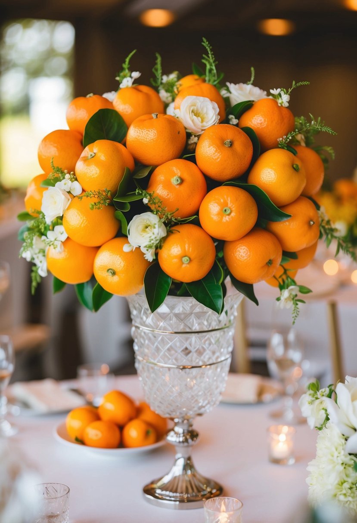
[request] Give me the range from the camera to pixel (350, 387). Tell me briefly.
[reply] Depth: 113 cm.
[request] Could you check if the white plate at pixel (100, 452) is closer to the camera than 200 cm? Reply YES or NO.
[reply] YES
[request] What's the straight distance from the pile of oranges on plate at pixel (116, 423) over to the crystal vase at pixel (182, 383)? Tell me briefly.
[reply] Just about 20 cm.
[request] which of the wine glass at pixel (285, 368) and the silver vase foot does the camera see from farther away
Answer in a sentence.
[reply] The farther one is the wine glass.
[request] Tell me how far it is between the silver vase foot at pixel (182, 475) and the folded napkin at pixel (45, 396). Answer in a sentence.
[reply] I'd say 40 cm.
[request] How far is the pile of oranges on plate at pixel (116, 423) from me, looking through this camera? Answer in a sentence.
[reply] I'd estimate 146 cm.
